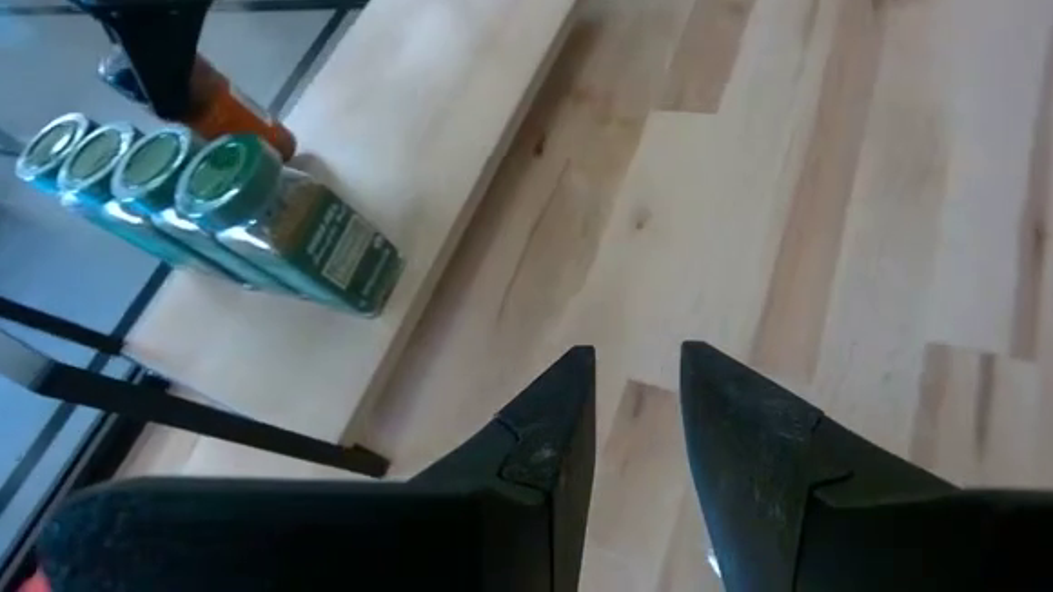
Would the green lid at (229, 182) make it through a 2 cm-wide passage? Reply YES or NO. NO
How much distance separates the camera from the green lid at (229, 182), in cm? 24 cm
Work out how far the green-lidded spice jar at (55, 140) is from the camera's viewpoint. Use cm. 31 cm
